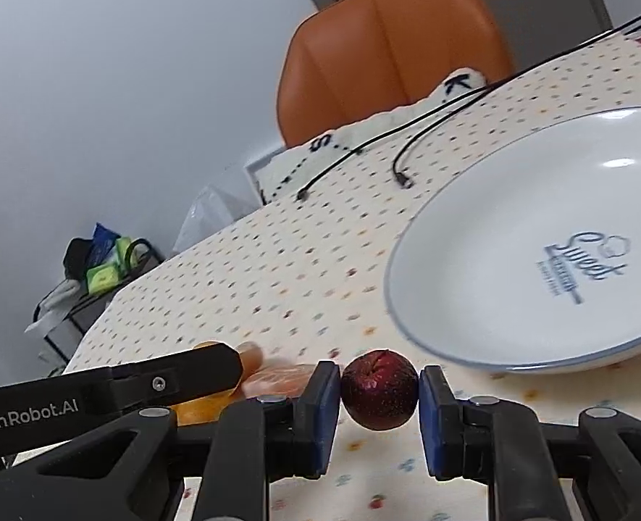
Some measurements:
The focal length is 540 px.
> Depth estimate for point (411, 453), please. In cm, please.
approx. 23.2 cm
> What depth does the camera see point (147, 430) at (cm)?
approx. 8.7 cm
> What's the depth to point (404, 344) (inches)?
approx. 11.7 in
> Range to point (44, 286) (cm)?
approx. 224.1 cm
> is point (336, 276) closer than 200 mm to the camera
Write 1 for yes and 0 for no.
0
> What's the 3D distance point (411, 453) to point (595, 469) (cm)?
approx. 16.6 cm
